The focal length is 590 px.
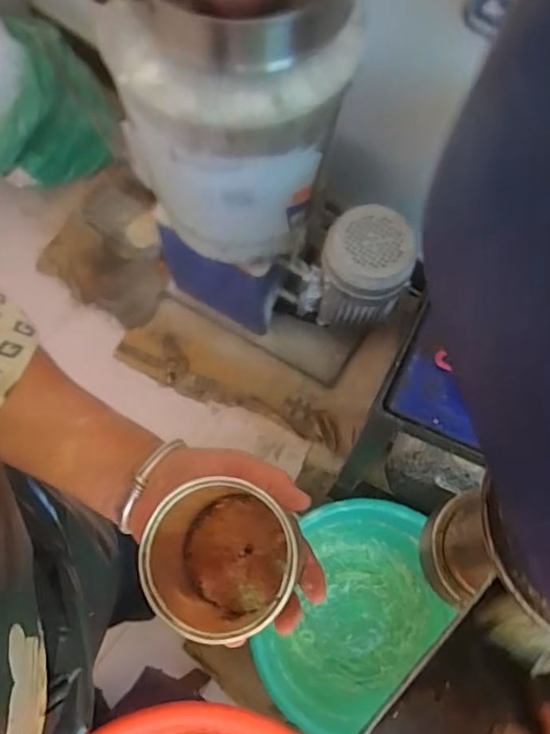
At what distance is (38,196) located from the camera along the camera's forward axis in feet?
5.486

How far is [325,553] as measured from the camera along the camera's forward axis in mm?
1285

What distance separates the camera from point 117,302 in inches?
61.63

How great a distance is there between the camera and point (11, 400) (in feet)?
1.208

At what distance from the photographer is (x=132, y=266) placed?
5.257 feet

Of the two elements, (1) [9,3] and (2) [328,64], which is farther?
(1) [9,3]

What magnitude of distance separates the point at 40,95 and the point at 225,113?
3.097 feet

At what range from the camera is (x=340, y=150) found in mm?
1261

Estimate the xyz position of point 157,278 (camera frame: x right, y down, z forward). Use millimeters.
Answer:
(-296, -222, 1565)

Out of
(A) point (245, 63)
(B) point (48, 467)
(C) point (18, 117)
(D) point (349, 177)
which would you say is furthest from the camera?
(C) point (18, 117)

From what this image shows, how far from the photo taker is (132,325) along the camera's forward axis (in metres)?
1.523

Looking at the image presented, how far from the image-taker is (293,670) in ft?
3.686

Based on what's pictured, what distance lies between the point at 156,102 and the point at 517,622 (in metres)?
0.755

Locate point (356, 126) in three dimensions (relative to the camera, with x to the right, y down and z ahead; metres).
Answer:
(0.162, -0.458, 1.188)

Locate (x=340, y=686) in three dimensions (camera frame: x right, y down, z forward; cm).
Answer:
(14.2, 67.1, 118.1)

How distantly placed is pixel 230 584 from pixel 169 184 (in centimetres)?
79.3

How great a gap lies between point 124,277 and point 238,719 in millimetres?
1214

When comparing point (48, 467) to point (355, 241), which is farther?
point (355, 241)

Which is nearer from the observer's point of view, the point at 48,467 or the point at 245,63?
the point at 48,467

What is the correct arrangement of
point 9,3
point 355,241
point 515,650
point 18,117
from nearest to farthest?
point 515,650 < point 355,241 < point 18,117 < point 9,3

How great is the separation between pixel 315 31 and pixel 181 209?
40.0 centimetres

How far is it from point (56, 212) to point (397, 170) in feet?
3.101

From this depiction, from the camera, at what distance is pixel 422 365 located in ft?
2.354
